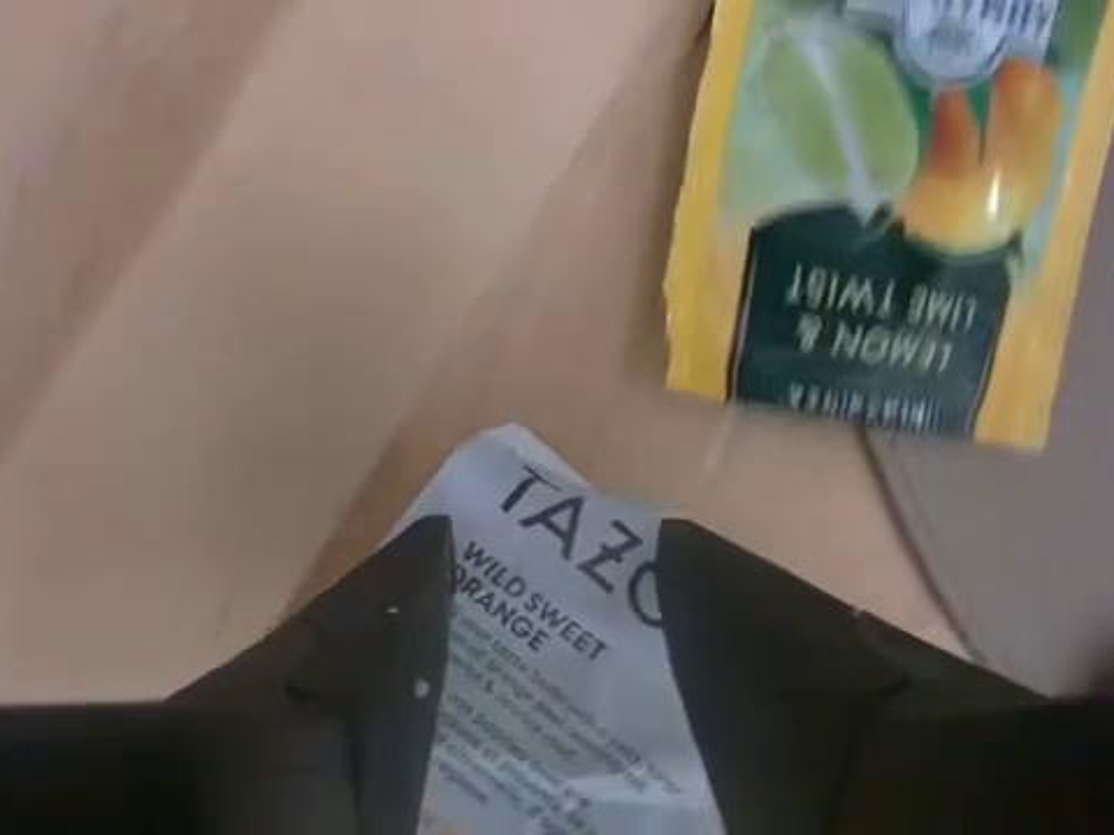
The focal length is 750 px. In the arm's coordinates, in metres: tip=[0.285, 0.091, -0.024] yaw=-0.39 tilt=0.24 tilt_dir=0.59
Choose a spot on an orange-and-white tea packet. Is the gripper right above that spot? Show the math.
Orange-and-white tea packet: pixel (541, 650)
Where the gripper would land: (560, 549)
Offset right in the image ≈ -0.004 m
Offset up in the image ≈ -0.010 m
Image right, in the arm's axes = (cos(yaw), sin(yaw)) = (cos(-0.39), sin(-0.39)) = (0.925, -0.380)
Image up, in the arm's axes = (-sin(yaw), cos(yaw)) = (0.380, 0.925)
Move = offset right × image right + offset up × image up = -0.004 × (0.925, -0.380) + (-0.010) × (0.380, 0.925) = (-0.007, -0.008) m
Goal = tip + move = (0.285, 0.091) + (-0.007, -0.008) = (0.278, 0.083) m
Length of the move = √((-0.007)² + (-0.008)²) = 0.011 m
Lined up (within 0.02 m)? 0.011 < 0.02, so yes
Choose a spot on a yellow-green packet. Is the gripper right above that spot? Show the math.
Yellow-green packet: pixel (903, 209)
Where the gripper would land: (560, 549)
Offset right in the image ≈ 0.038 m
Offset up in the image ≈ 0.047 m
Image right, in the arm's axes = (cos(yaw), sin(yaw)) = (cos(-0.39), sin(-0.39)) = (0.925, -0.380)
Image up, in the arm's axes = (-sin(yaw), cos(yaw)) = (0.380, 0.925)
Move = offset right × image right + offset up × image up = 0.038 × (0.925, -0.380) + 0.047 × (0.380, 0.925) = (0.053, 0.029) m
Goal = tip + move = (0.285, 0.091) + (0.053, 0.029) = (0.338, 0.120) m
Length of the move = √(0.053² + 0.029²) = 0.060 m
Lined up (within 0.02 m)? 0.060 ≥ 0.02, so no
